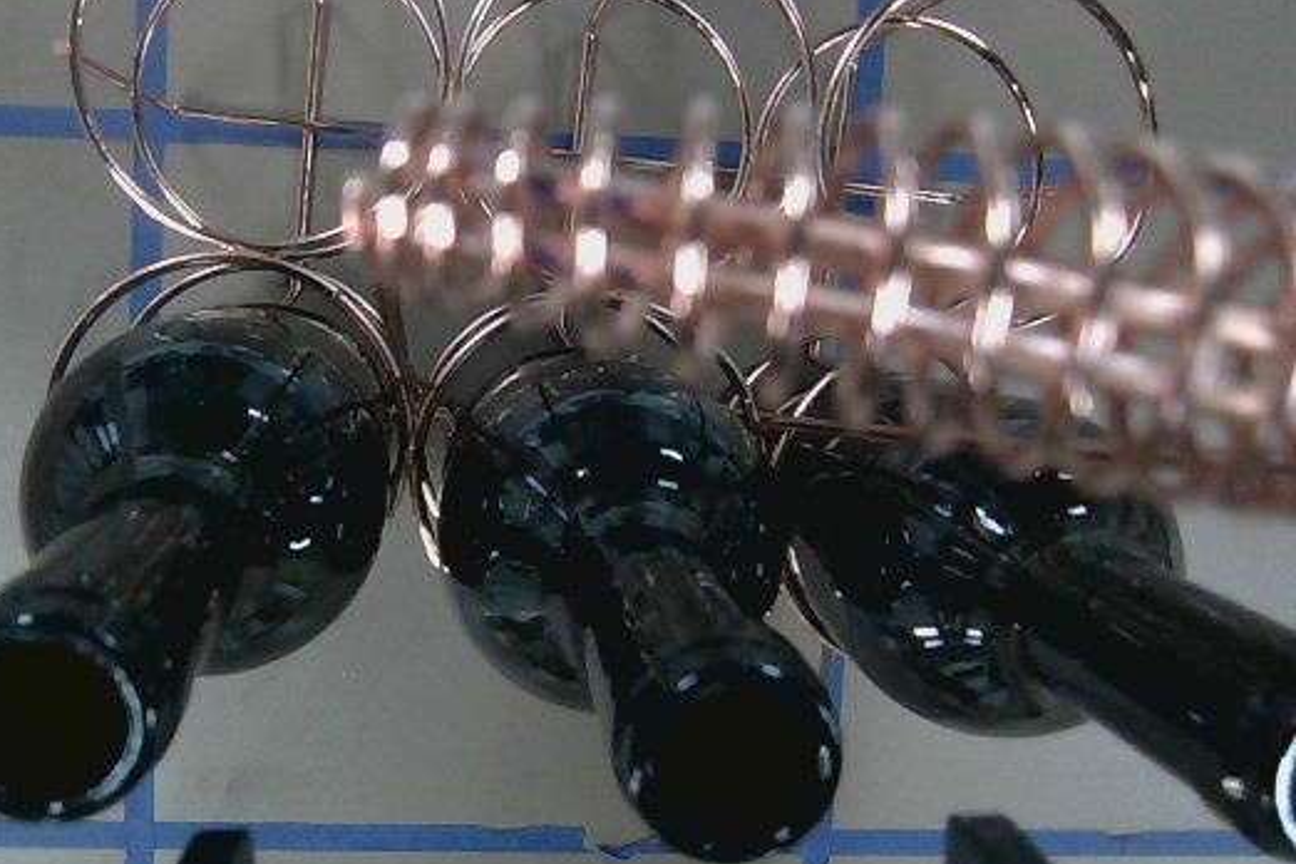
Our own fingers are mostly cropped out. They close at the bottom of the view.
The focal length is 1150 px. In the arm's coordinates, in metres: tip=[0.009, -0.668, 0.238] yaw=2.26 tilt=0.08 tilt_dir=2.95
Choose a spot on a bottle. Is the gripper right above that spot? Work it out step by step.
Bottle: at (207, 472)
Where the gripper would land: (545, 694)
Offset right in the picture ≈ -0.059 m
Offset up in the picture ≈ 0.051 m
Picture right, in the arm's axes = (cos(yaw), sin(yaw)) = (cos(2.26), sin(2.26)) = (-0.636, 0.772)
Picture up, in the arm's axes = (-sin(yaw), cos(yaw)) = (-0.772, -0.636)
Move = offset right · picture right + offset up · picture up = -0.059 · (-0.636, 0.772) + 0.051 · (-0.772, -0.636) = (-0.002, -0.078) m
New position = tip + move = (0.009, -0.668) + (-0.002, -0.078) = (0.007, -0.746) m
Length of the move = √((-0.002)² + (-0.078)²) = 0.078 m
Lined up (within 0.02 m)? 0.078 ≥ 0.02, so no
